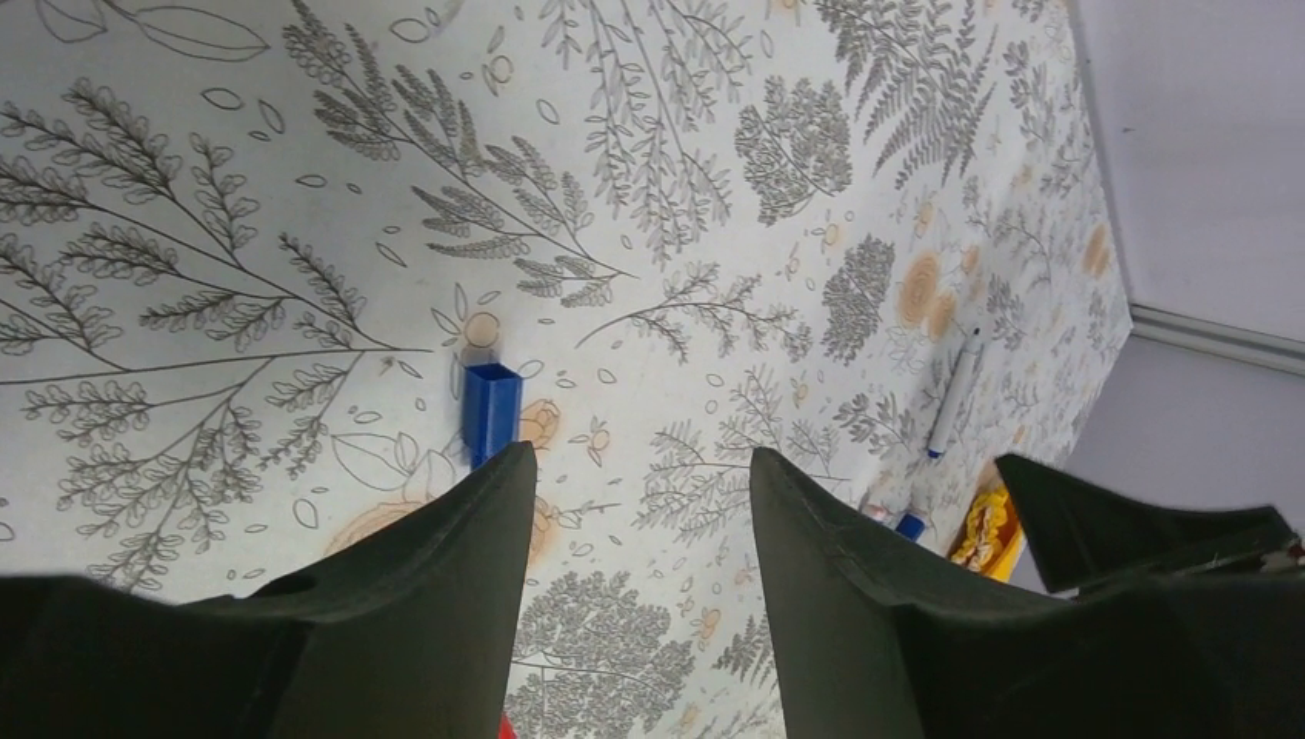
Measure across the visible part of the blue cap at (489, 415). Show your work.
Real size ≈ 1.5 cm
Edges: (464, 414), (519, 417)
Size in pixels = √((519 - 464)² + (417 - 414)²) = 55 px
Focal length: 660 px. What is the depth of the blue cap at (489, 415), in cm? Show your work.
Depth = focal length · real size / size in pixels = 660 · 1.5 / 55 = 18.0 cm
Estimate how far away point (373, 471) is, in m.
0.176
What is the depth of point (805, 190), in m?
0.259
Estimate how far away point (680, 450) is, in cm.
26.1
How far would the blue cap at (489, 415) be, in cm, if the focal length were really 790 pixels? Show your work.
Depth = focal length · real size / size in pixels = 790 · 1.5 / 55 = 21.5 cm
